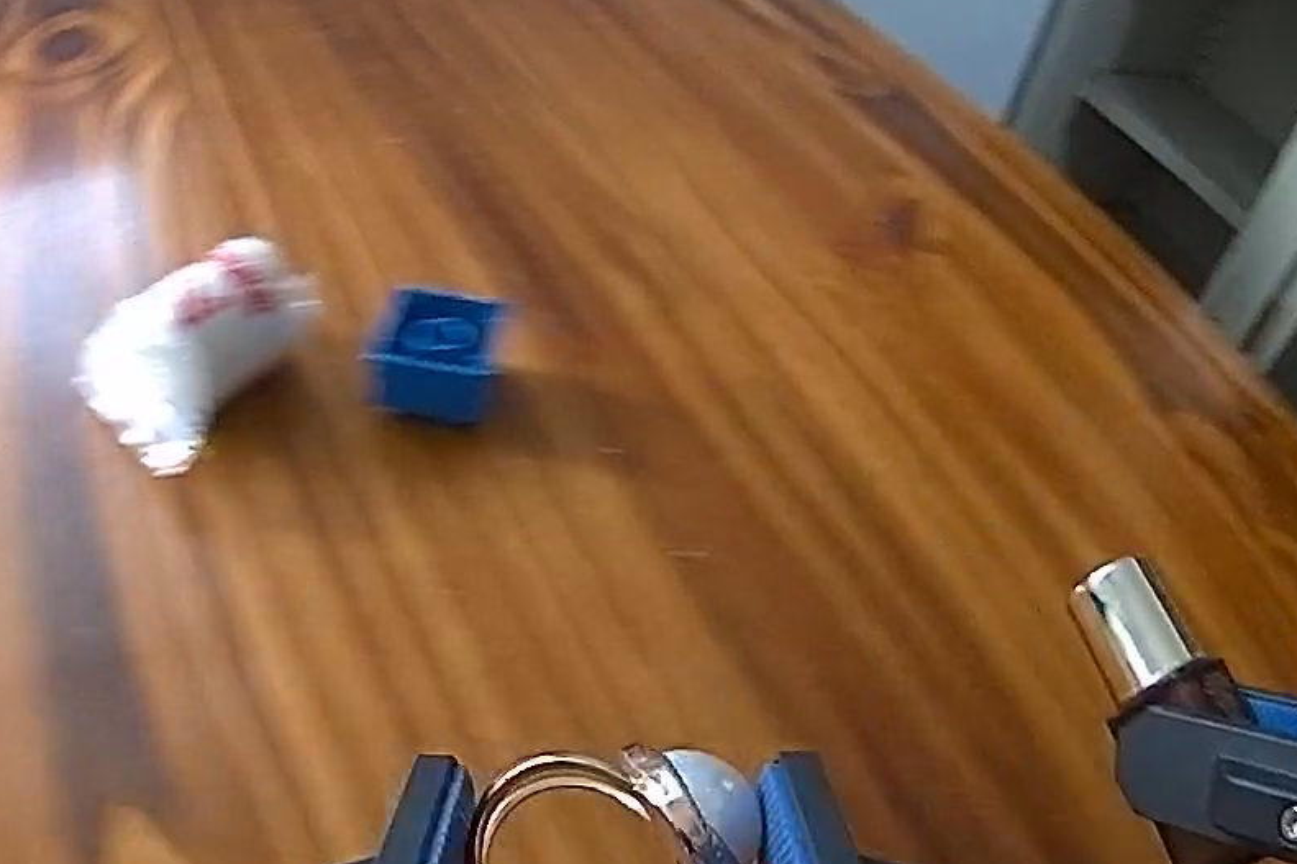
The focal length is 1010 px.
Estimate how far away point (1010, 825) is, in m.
0.231
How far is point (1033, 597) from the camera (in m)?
0.279
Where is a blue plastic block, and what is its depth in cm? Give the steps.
Position in the image: (435, 336)
Endpoints: (368, 343), (494, 365)
Span in pixels = √((494 − 368)² + (365 − 343)²) = 128 px
Actual span ≈ 3.5 cm
Distance = focal length × actual span ÷ span in pixels = 1010 × 3.5 ÷ 128 = 27.6 cm
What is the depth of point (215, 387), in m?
0.251
